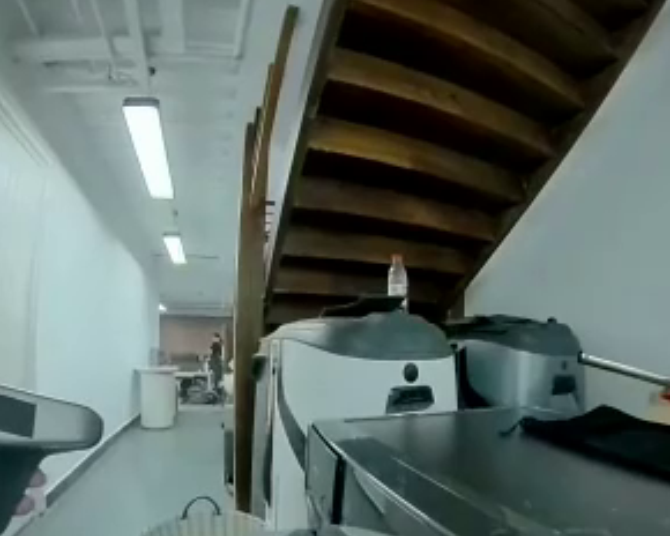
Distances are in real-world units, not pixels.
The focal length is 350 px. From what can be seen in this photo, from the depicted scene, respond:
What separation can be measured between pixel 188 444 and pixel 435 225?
2.908 meters

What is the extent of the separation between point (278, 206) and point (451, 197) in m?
0.881

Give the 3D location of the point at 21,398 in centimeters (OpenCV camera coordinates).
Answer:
(-16.1, 5.8, 13.2)

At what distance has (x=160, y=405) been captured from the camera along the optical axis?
11.669 feet

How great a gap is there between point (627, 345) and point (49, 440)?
1.746 metres

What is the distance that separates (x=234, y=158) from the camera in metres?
2.824

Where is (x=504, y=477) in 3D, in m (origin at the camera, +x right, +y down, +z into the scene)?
(0.174, 0.199, 0.286)

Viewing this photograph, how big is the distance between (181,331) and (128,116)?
280.5 centimetres

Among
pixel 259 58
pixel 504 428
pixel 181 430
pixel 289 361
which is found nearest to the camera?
pixel 504 428

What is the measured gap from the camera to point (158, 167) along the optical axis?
234.7 centimetres

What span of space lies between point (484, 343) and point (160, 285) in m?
3.838

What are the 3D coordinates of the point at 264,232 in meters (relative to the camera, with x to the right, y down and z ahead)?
(-0.392, -0.207, 1.971)

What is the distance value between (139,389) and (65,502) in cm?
237.8

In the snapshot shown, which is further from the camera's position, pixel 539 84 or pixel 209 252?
pixel 209 252

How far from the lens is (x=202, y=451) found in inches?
105.63

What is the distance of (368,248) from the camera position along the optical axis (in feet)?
6.122

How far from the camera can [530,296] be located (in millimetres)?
1701

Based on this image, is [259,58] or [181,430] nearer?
[259,58]

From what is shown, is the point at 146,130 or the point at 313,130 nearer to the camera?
the point at 313,130

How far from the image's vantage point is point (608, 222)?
1356 mm

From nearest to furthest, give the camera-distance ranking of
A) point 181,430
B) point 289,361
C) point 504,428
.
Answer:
1. point 504,428
2. point 289,361
3. point 181,430

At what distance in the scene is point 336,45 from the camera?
123.2cm

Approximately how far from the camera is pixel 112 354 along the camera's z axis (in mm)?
3008
